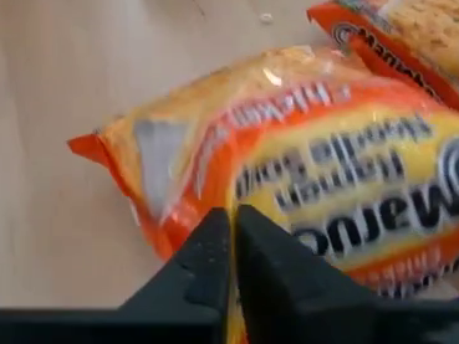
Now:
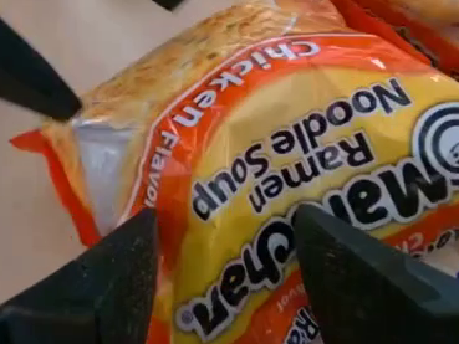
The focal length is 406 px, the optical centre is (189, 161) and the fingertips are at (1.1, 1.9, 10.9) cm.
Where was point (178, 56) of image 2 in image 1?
[230, 79]
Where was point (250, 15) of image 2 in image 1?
[292, 59]
